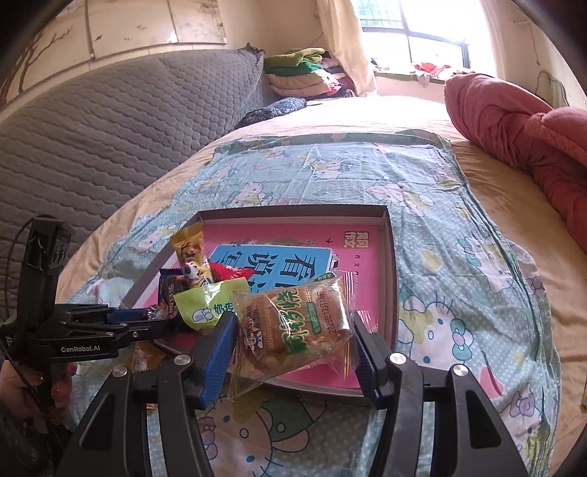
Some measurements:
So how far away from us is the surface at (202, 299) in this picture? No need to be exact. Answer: 19 cm
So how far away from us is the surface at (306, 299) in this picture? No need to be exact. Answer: 11 cm
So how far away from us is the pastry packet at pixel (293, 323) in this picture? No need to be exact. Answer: 10 cm
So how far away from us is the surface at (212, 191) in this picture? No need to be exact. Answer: 48 cm
